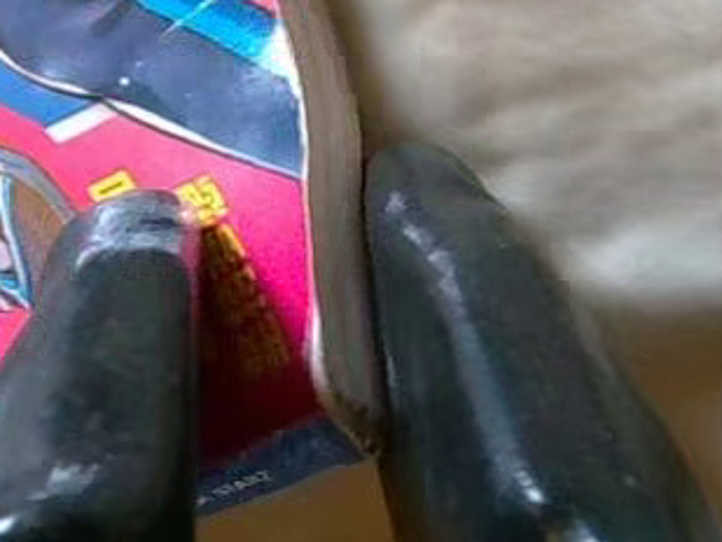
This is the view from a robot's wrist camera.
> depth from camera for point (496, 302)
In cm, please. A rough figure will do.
~7 cm
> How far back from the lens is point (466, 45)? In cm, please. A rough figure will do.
~10 cm
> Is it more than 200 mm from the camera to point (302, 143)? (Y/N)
N
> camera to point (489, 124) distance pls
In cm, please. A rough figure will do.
~10 cm
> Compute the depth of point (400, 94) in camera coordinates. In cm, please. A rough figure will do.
~10 cm
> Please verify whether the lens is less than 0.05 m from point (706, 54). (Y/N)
N
